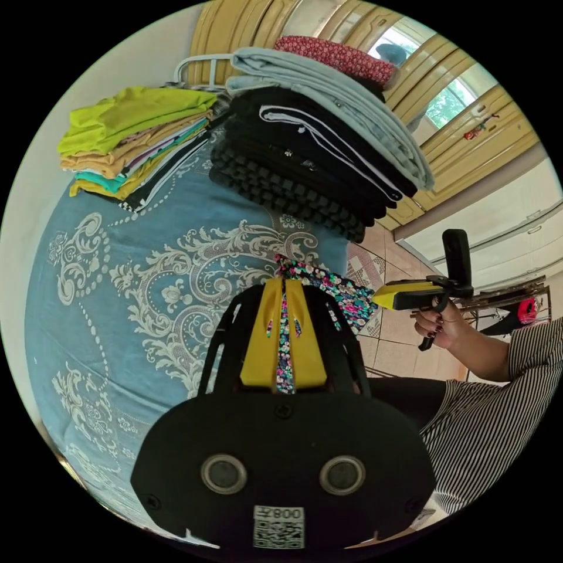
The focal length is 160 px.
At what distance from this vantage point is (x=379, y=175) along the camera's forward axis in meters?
0.324

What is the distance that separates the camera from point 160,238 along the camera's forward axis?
0.379 meters

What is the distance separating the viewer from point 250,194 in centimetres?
44.7

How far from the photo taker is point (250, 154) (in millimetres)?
345

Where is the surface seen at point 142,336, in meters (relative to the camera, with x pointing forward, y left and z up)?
(0.328, 0.377, -0.134)

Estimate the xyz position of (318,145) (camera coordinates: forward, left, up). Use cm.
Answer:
(29.8, -8.2, 33.0)

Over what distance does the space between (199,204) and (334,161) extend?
39.5cm

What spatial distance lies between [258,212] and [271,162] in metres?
0.154

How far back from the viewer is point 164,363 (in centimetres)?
33.6

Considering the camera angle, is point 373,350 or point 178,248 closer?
point 178,248

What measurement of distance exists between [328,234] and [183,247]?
1.459 ft

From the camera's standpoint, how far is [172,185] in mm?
403

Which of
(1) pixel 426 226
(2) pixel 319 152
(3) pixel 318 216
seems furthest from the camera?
(1) pixel 426 226

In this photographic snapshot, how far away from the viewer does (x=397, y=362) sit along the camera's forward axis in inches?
63.68

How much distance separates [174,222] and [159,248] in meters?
0.087

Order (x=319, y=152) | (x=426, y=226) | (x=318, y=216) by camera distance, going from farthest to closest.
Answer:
(x=426, y=226), (x=318, y=216), (x=319, y=152)

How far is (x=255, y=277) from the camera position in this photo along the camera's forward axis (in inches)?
17.28

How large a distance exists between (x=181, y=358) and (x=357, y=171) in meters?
0.662

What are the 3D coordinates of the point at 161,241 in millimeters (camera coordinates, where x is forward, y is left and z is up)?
(379, 345, 128)

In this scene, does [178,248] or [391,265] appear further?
[391,265]

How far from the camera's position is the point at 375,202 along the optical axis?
43.0 cm

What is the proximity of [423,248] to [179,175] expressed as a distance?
2.569 m

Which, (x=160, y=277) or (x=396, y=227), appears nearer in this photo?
(x=160, y=277)
